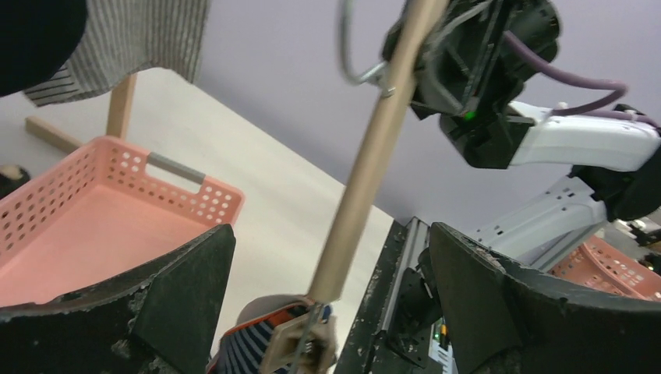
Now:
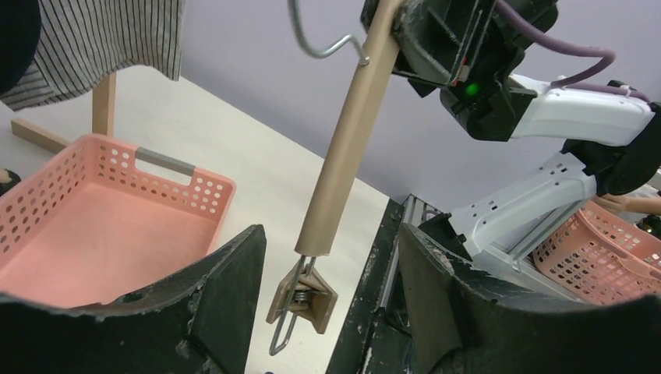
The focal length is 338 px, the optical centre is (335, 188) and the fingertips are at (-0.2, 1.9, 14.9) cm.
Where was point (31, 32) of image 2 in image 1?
[76, 29]
